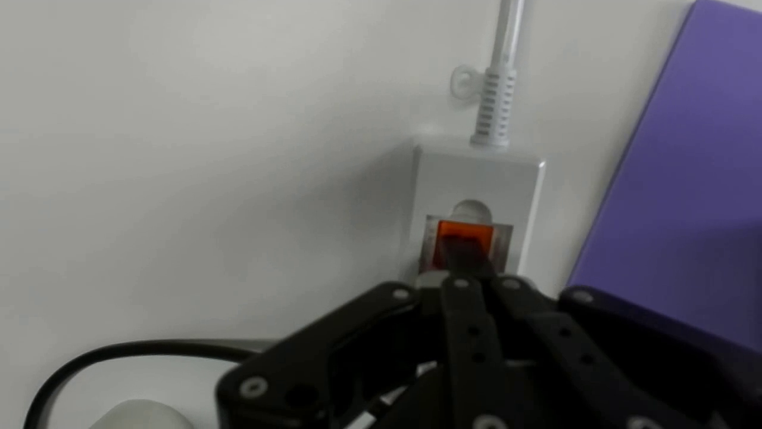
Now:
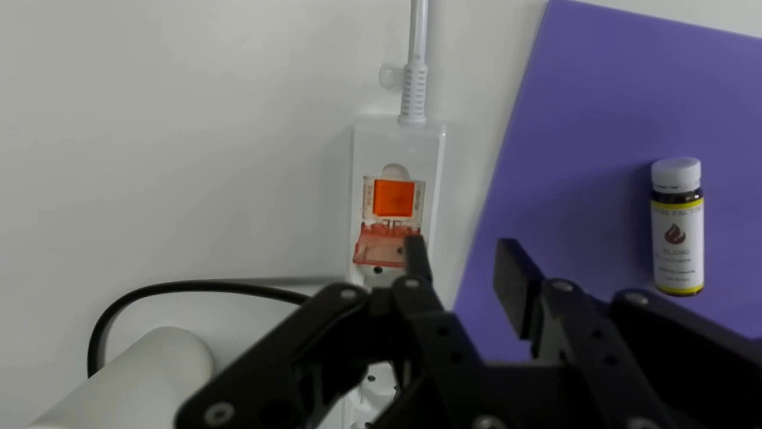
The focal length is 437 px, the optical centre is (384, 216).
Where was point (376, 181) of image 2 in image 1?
[441, 223]
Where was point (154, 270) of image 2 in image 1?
[124, 325]
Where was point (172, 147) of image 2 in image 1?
[161, 164]
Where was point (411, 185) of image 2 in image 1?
[488, 229]
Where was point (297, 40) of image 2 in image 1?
[344, 29]
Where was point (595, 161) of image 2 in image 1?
[730, 207]
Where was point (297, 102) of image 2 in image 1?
[337, 112]
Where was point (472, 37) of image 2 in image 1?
[581, 36]
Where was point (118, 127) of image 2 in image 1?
[89, 134]
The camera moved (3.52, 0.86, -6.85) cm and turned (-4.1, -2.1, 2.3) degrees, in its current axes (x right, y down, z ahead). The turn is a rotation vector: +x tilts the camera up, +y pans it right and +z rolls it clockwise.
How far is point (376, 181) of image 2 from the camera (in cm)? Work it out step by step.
In image 1: (441, 223)
Lens distortion: small
With the camera's turn undone = (441, 223) rotated by (4.1, 2.1, -2.3) degrees = (457, 189)
Parallax in x = 457 - 376 = 81 px
Pixels from centre = 457 - 384 = 73 px
Depth = (focal length * move right - pixels from centre * move ahead) / parallax = (437 * 3.52 - 73 * (-6.85)) / 81 = (1538.24 - (-500.05)) / 81 = 2038.29 / 81 = 25.2 cm
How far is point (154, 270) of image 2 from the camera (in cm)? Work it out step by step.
In image 1: (124, 325)
Lens distortion: small
With the camera's turn undone = (124, 325) rotated by (4.1, 2.1, -2.3) degrees = (153, 300)
Parallax in y = 300 - 270 = 30 px
Pixels from centre = 300 - 216 = 84 px
Depth = (focal length * move down - pixels from centre * move ahead) / parallax = (437 * 0.86 - 84 * (-6.85)) / 30 = (375.82 - (-575.4)) / 30 = 951.22 / 30 = 31.7 cm
